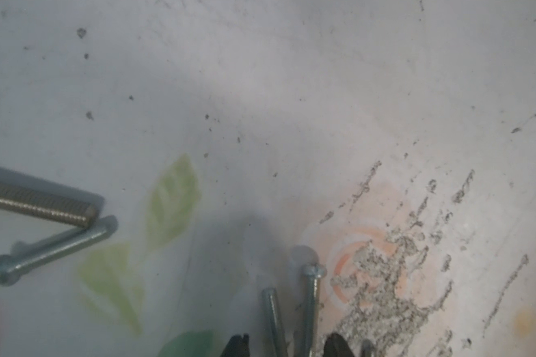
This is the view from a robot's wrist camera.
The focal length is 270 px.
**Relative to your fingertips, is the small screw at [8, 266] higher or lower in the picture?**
Higher.

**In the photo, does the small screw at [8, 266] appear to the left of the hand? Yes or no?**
Yes.

